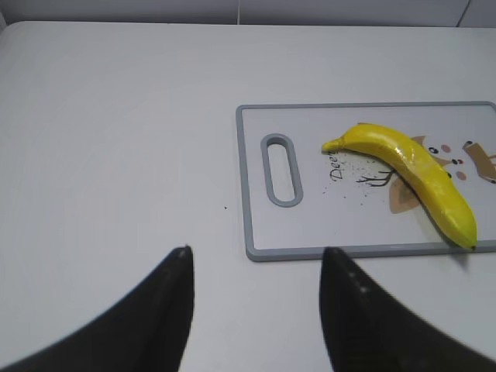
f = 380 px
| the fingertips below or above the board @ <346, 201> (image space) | below |
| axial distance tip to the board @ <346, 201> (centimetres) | 27.8 |
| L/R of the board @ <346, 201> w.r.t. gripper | right |
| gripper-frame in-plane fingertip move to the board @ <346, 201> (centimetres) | right 10.2, then down 10.0 |
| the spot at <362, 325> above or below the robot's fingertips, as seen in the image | below |
